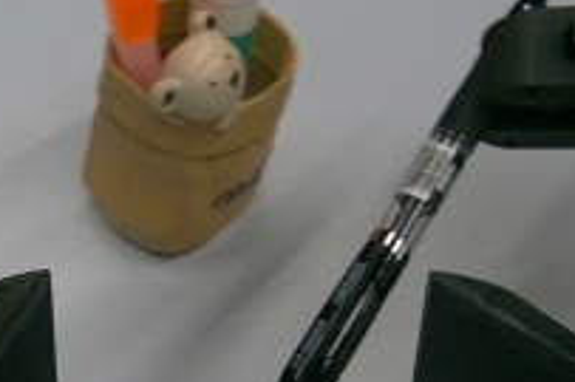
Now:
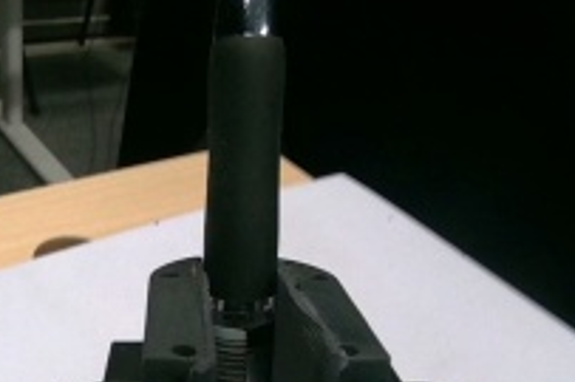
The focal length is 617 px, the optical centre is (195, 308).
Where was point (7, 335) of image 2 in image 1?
out of view
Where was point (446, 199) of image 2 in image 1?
out of view
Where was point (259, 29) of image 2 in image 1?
out of view
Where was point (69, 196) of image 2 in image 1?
out of view
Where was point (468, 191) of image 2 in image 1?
out of view
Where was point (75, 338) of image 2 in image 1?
out of view
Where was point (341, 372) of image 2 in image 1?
on the gripper
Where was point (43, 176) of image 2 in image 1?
out of view
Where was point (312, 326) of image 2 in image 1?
on the gripper
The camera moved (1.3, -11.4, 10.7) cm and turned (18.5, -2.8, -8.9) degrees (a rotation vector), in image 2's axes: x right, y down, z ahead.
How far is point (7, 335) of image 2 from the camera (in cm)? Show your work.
Match in image 1: out of view, so can't triangulate
Depth by eye ≈ 31.9 cm
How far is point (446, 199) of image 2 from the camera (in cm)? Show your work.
Match in image 1: out of view, so can't triangulate
Depth by eye ≈ 87.9 cm
